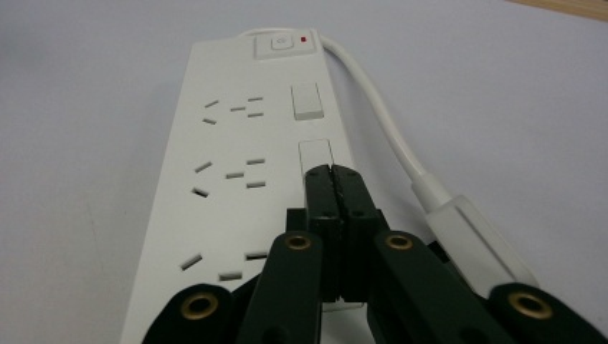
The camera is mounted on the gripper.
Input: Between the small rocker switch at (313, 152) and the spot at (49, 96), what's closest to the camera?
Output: The small rocker switch at (313, 152).
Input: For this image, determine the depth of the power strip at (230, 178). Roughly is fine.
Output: 13 centimeters.
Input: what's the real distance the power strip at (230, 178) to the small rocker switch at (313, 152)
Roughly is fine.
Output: 4 centimeters.
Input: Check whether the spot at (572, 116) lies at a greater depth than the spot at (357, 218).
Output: Yes.
